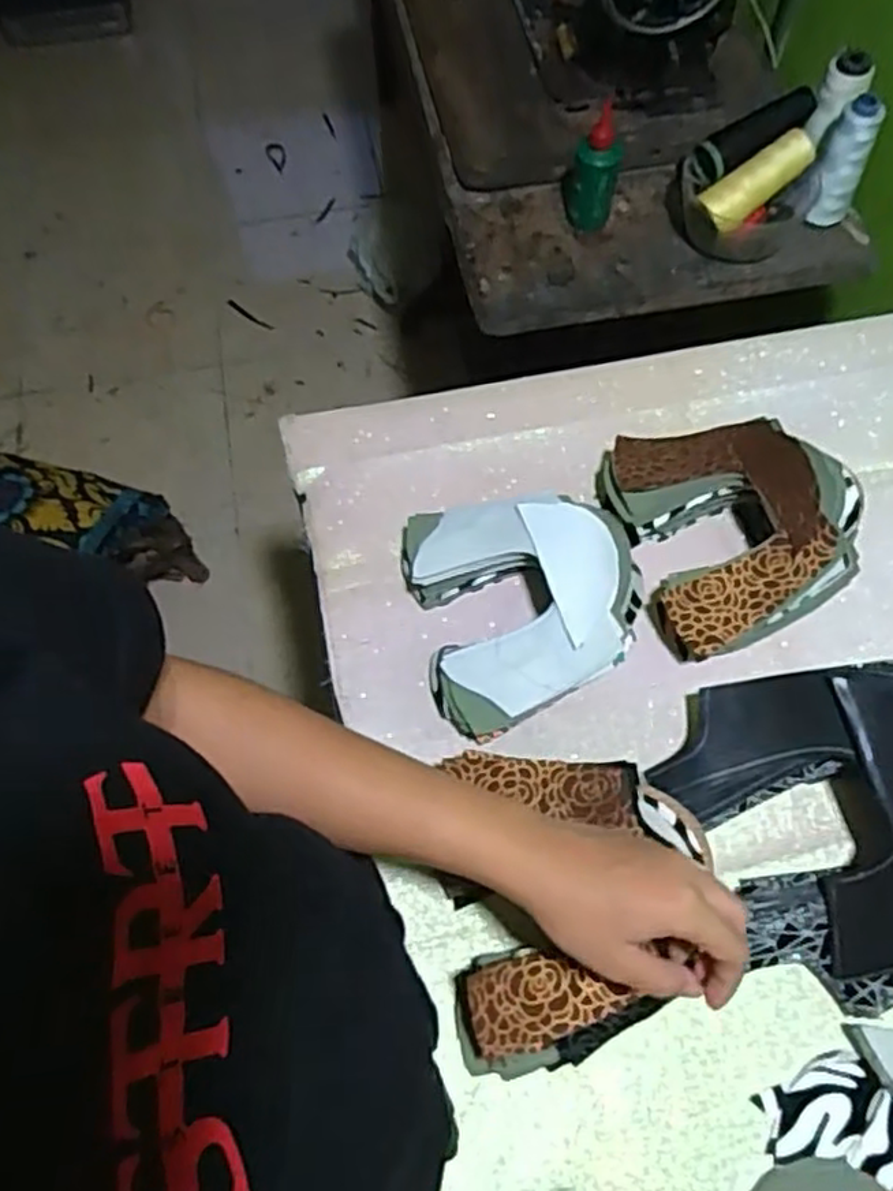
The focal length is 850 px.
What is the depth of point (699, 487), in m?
0.581
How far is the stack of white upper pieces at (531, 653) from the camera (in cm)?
60.2
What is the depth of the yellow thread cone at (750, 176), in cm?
76.7
